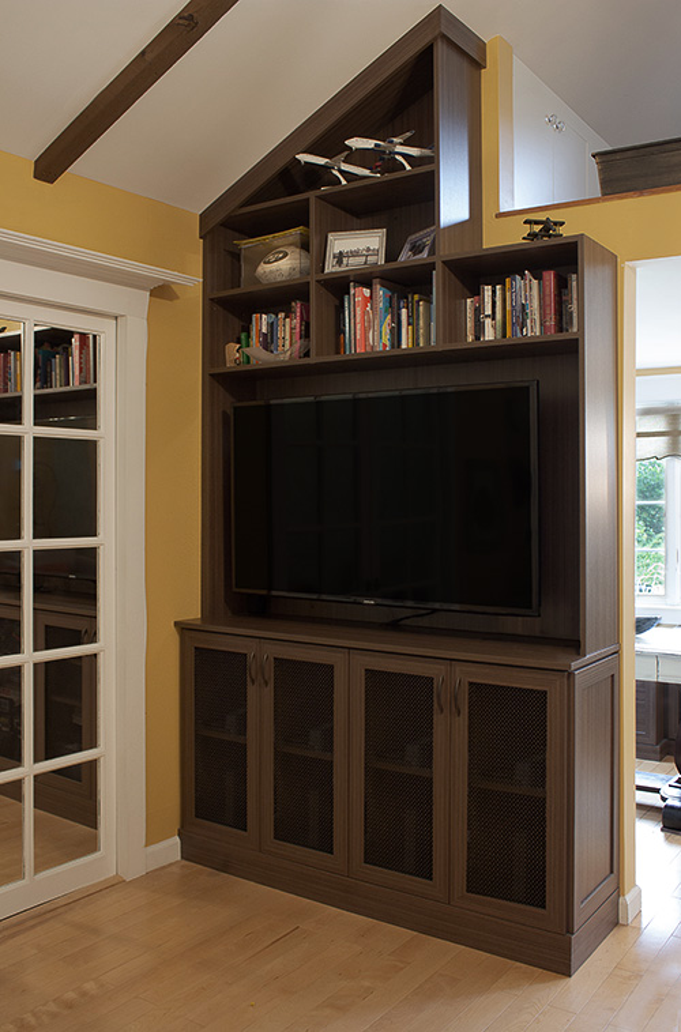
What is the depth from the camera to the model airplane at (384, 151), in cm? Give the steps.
Edge pixels: (344, 142), (434, 155)
True span across the view ≈ 30.9 cm
Span in pixels = √((434 − 344)² + (155 − 142)²) = 91 px
Focal length ≈ 900 px
Depth = focal length × true span ÷ span in pixels = 900 × 30.9 ÷ 91 = 305.6 cm
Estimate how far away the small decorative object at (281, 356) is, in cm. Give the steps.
Edge pixels: (243, 353), (309, 344)
True span across the view ≈ 25.7 cm
Span in pixels = √((309 − 243)² + (353 − 344)²) = 67 px
Depth = focal length × true span ÷ span in pixels = 900 × 25.7 ÷ 67 = 345.2 cm
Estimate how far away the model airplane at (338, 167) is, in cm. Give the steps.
Edge pixels: (295, 155), (380, 175)
True span across the view ≈ 30.9 cm
Span in pixels = √((380 − 295)² + (175 − 155)²) = 87 px
Depth = focal length × true span ÷ span in pixels = 900 × 30.9 ÷ 87 = 319.7 cm
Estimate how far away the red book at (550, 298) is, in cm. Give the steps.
Edge pixels: (549, 270), (551, 334)
True span across the view ≈ 20.3 cm
Span in pixels = √((551 − 549)² + (334 − 270)²) = 64 px
Depth = focal length × true span ÷ span in pixels = 900 × 20.3 ÷ 64 = 285.5 cm
